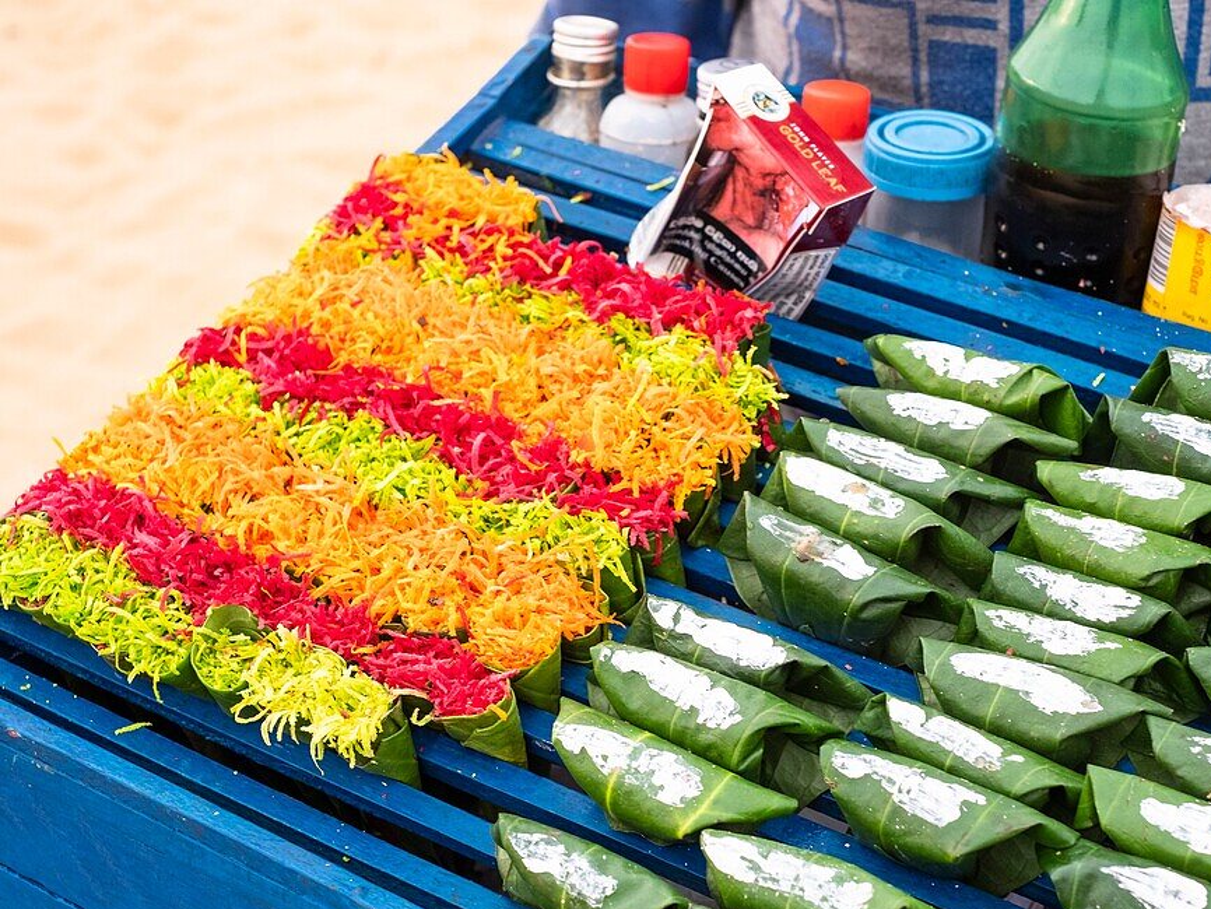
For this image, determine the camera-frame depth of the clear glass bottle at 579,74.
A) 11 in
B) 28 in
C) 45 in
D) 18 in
C)
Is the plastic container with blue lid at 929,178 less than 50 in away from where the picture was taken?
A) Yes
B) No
A)
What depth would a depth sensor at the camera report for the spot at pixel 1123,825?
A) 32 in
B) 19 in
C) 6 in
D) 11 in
A)
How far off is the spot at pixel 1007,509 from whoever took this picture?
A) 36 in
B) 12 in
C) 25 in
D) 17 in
A)
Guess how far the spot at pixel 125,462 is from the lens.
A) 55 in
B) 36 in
B)
